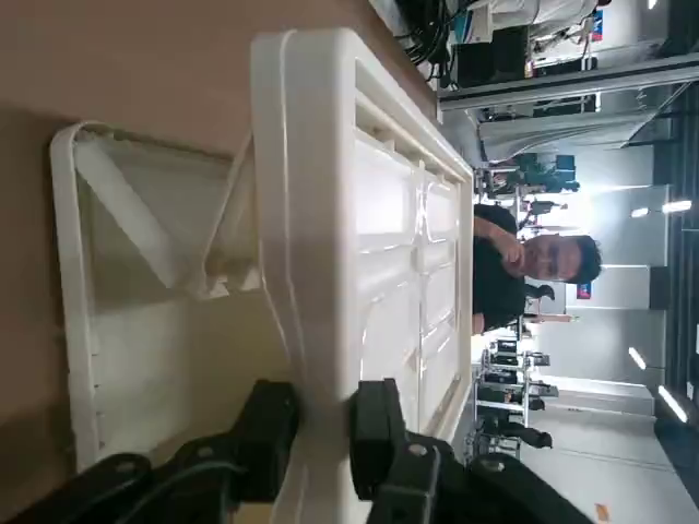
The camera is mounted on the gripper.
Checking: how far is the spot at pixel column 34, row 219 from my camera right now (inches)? 8.0
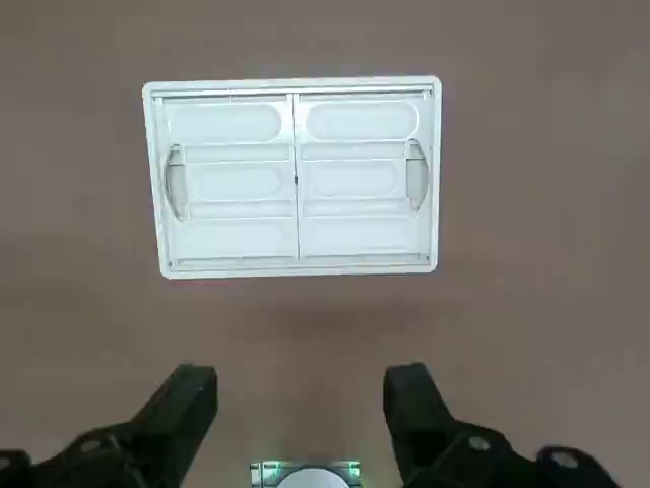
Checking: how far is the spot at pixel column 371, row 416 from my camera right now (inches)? 27.0
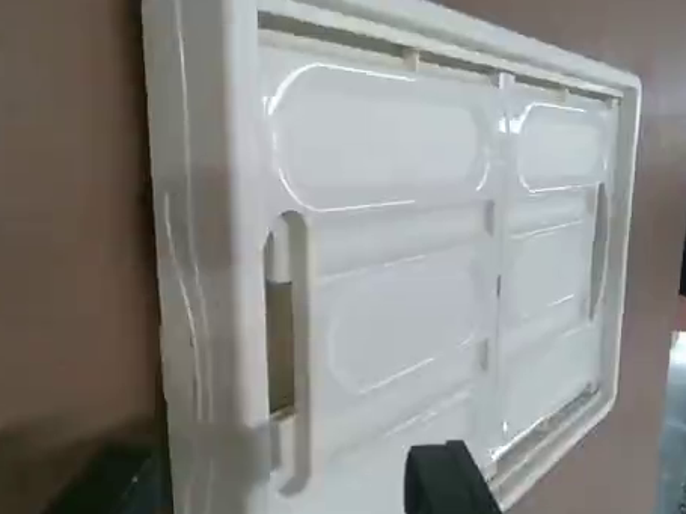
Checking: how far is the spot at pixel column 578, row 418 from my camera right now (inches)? 18.2
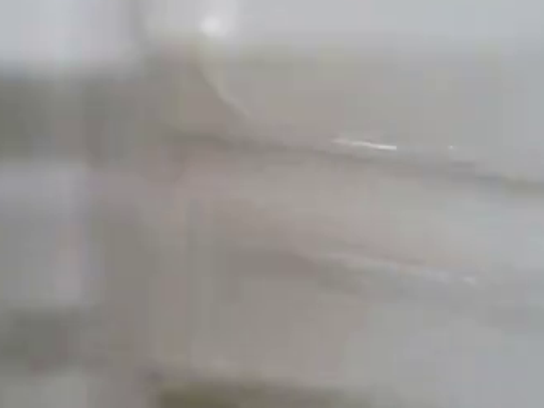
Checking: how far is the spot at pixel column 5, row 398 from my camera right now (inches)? 8.8
